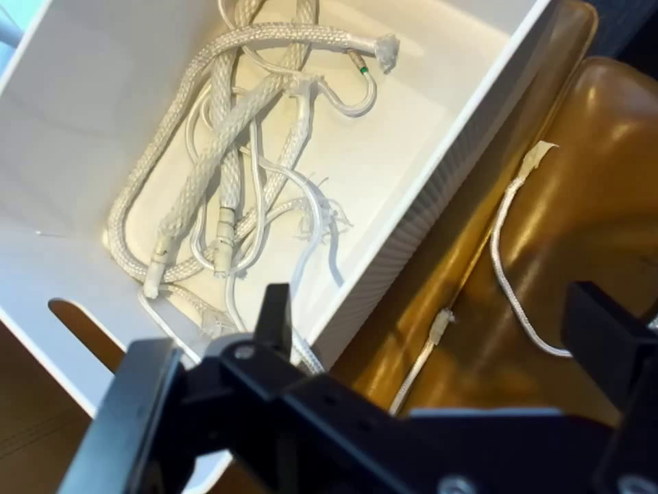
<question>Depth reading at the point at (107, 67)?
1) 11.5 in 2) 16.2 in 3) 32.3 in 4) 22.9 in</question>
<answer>2)</answer>
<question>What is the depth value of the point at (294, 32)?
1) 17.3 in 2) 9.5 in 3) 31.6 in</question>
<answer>1)</answer>
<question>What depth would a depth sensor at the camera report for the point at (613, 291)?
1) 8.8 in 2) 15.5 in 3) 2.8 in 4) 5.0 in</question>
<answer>2)</answer>
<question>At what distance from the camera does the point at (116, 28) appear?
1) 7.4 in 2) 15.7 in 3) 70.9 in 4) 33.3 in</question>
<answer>2)</answer>
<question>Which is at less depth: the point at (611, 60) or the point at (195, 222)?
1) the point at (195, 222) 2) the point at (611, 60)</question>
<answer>2)</answer>
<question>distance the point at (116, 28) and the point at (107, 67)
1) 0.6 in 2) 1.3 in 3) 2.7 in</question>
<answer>2)</answer>
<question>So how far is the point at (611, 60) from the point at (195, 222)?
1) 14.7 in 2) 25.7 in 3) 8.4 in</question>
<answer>1)</answer>
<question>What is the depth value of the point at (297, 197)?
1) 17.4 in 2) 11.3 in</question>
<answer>1)</answer>
